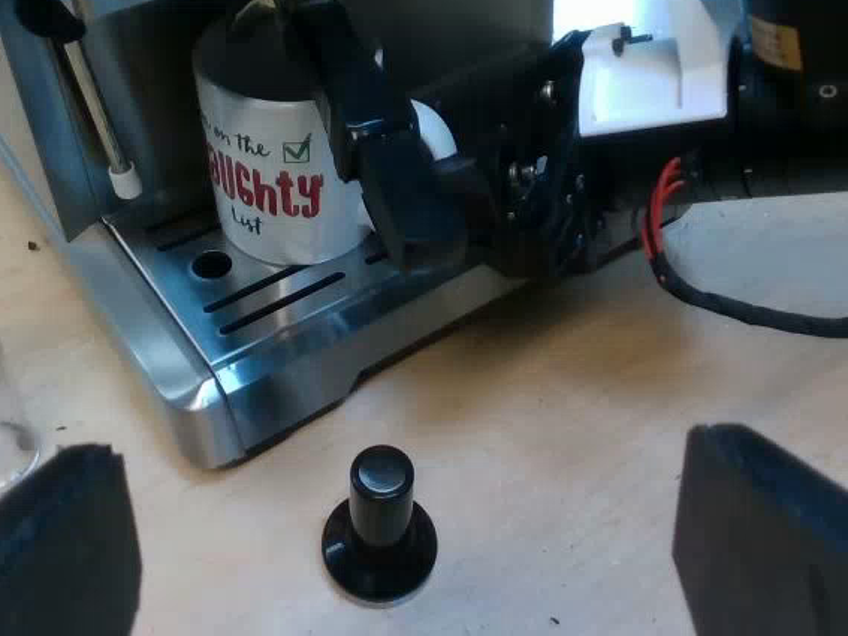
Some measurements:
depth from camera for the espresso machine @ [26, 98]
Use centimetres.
39 centimetres

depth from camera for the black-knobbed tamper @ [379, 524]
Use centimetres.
35 centimetres

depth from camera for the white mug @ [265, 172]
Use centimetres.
39 centimetres

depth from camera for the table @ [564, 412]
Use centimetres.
45 centimetres

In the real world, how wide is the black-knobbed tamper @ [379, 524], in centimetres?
5 centimetres

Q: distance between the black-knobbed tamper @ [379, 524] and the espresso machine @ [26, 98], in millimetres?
234 millimetres

